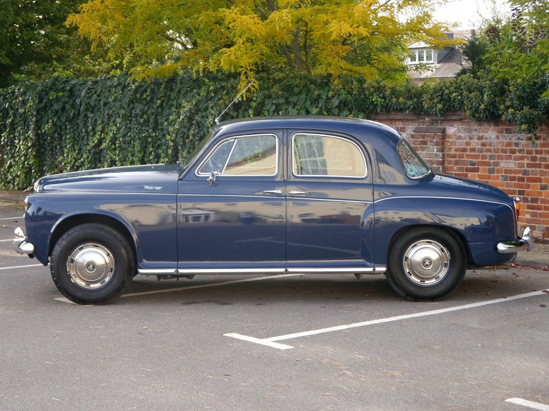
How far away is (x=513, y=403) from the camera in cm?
468

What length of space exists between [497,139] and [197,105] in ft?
19.2

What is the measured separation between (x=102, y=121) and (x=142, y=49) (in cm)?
258

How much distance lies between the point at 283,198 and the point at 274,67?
8476 millimetres

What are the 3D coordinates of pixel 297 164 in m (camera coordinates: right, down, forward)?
(0.23, -0.41, 7.52)

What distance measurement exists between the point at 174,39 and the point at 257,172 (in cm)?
813

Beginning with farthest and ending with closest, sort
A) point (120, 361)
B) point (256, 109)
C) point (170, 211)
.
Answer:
point (256, 109)
point (170, 211)
point (120, 361)

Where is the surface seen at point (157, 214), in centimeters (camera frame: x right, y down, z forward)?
(-115, 9, 736)

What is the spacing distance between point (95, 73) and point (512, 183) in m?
18.2

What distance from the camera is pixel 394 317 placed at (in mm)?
6965

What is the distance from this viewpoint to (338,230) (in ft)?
24.2

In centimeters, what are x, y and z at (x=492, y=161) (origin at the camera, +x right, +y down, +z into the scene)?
(328, -66, 1132)

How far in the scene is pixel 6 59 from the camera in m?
23.6

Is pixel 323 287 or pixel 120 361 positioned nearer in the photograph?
pixel 120 361

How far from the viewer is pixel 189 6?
1363 centimetres

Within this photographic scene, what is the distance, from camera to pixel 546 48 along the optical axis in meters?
9.41

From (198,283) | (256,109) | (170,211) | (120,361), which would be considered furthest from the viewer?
(256,109)

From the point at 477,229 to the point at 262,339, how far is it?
102 inches

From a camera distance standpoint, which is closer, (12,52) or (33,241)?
(33,241)

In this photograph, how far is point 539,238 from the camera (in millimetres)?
10984

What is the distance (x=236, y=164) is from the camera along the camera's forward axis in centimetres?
754

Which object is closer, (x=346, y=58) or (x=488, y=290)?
(x=488, y=290)

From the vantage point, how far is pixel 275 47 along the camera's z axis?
1423 centimetres
